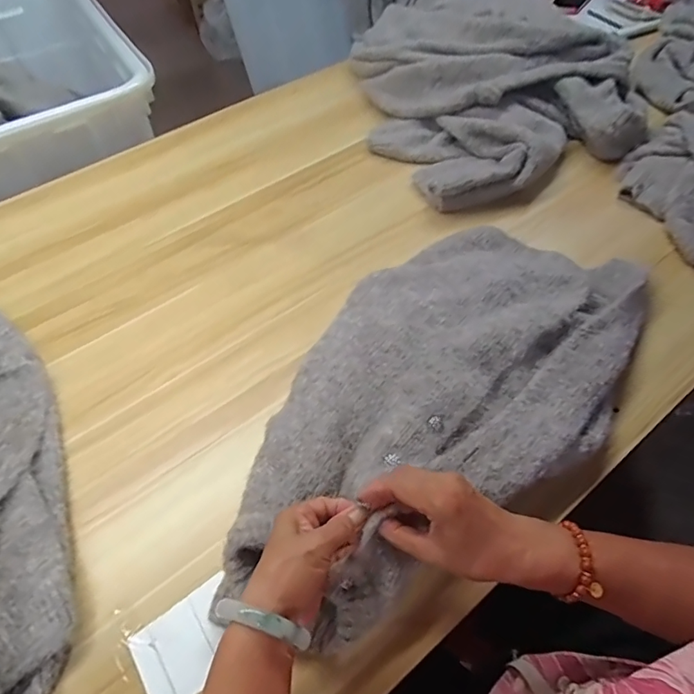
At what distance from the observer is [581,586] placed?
356 mm

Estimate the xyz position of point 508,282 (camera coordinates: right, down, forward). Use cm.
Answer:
(19.3, -7.8, 57.5)

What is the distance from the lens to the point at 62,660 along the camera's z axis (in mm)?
413

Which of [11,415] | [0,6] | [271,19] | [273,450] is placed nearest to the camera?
[273,450]

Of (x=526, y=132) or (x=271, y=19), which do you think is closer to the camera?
(x=526, y=132)

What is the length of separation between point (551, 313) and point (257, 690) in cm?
45.7

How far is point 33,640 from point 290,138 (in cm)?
86.3

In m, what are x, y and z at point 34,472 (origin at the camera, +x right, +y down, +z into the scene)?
(-0.334, 0.134, 0.512)

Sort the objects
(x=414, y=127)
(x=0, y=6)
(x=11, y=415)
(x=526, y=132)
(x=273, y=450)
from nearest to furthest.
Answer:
(x=273, y=450)
(x=11, y=415)
(x=526, y=132)
(x=414, y=127)
(x=0, y=6)

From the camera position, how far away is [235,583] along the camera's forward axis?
38.8 centimetres

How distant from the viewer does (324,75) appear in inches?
39.08

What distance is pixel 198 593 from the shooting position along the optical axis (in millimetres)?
452

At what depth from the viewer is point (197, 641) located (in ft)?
1.389

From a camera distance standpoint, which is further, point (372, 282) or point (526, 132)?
point (526, 132)

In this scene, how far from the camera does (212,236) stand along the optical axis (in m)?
0.800

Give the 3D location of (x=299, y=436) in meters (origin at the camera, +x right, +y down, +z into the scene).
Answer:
(-0.047, 0.088, 0.474)

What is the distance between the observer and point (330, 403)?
0.487m

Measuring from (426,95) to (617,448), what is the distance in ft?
2.256

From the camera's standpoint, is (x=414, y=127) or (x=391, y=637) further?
(x=414, y=127)

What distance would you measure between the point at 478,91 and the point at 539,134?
0.126 m

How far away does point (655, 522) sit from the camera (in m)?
1.134

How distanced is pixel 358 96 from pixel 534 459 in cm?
81.6

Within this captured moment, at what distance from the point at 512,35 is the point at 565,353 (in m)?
0.632
